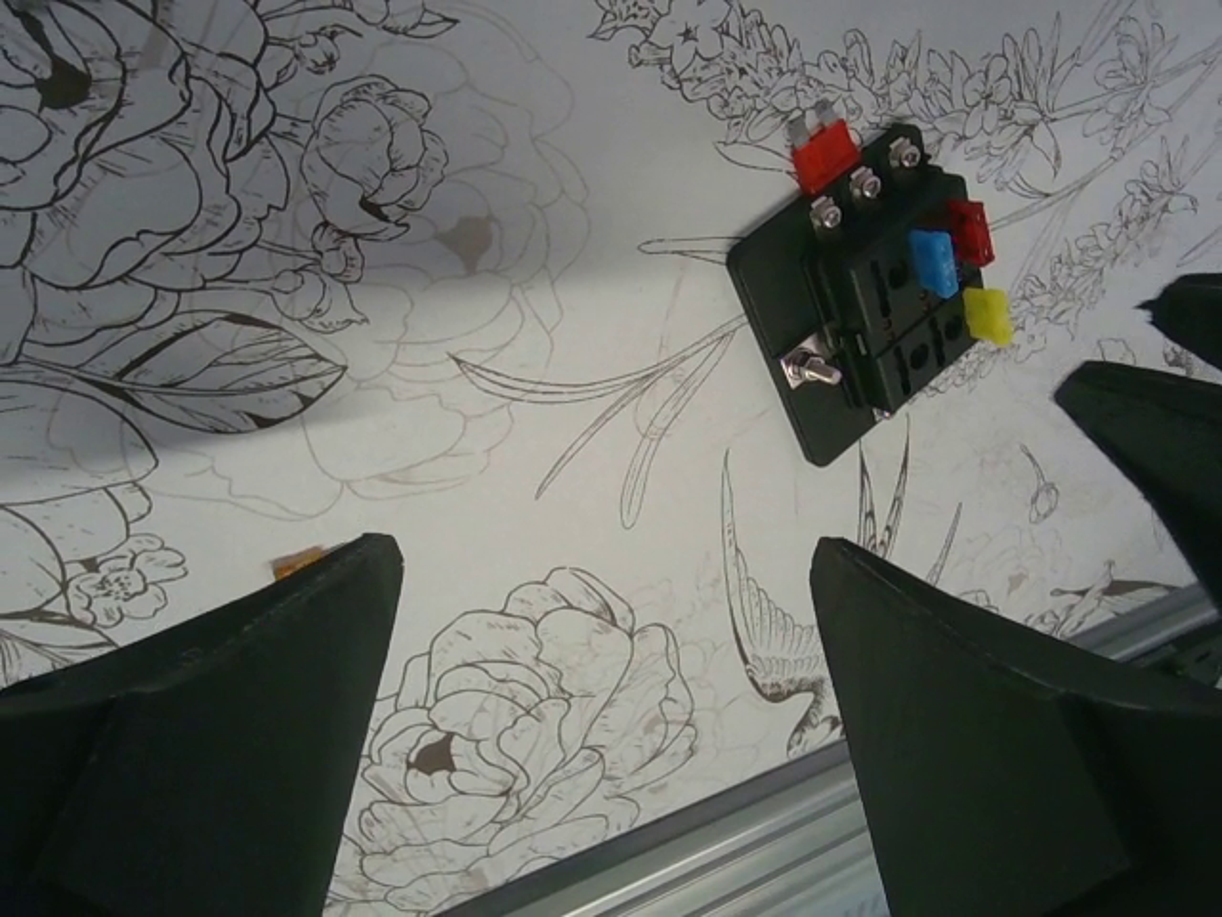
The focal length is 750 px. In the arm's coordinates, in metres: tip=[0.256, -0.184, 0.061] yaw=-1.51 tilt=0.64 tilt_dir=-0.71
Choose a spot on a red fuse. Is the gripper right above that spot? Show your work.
Red fuse: pixel (969, 228)
Where the gripper would land: (486, 448)
Gap right in the picture ~ 0.133 m
Gap up in the picture ~ 0.050 m
Picture right, in the arm's axes = (cos(yaw), sin(yaw)) = (cos(-1.51), sin(-1.51)) = (0.061, -0.998)
Picture up, in the arm's axes = (-sin(yaw), cos(yaw)) = (0.998, 0.061)
Move = gap right * picture right + gap up * picture up = 0.133 * (0.061, -0.998) + 0.050 * (0.998, 0.061) = (0.058, -0.130) m
Target = tip + move = (0.256, -0.184) + (0.058, -0.130) = (0.314, -0.314) m
Length of the move = sqrt(0.058**2 + (-0.130)**2) = 0.142 m
Lined up (within 0.02 m)? 0.142 >= 0.02, so no
